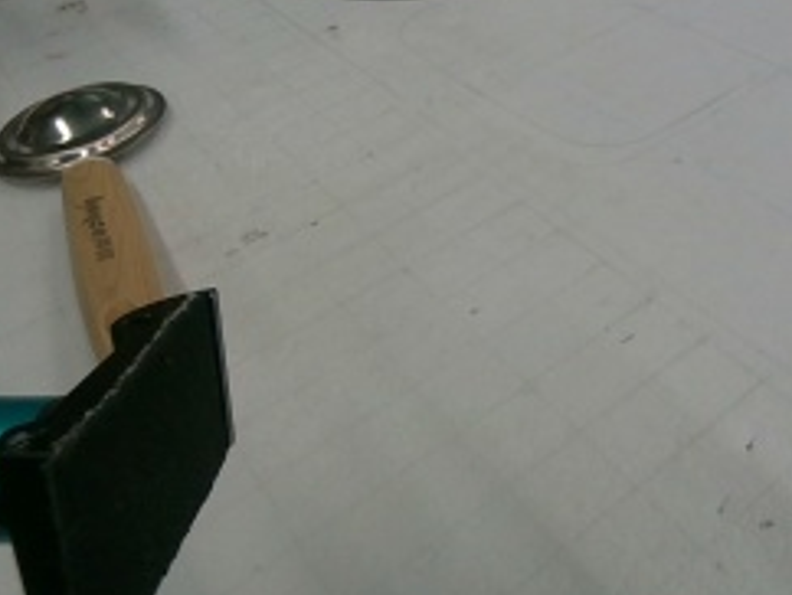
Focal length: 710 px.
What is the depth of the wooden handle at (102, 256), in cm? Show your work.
True size ≈ 2.2 cm
Edges: (73, 264), (149, 244)
Size in the image = √((149 - 73)² + (264 - 244)²) = 79 px
Distance = focal length · true size / size in the image = 710 · 2.2 / 79 = 19.8 cm
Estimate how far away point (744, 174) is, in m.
0.243
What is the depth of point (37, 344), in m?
0.218
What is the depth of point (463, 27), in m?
0.331
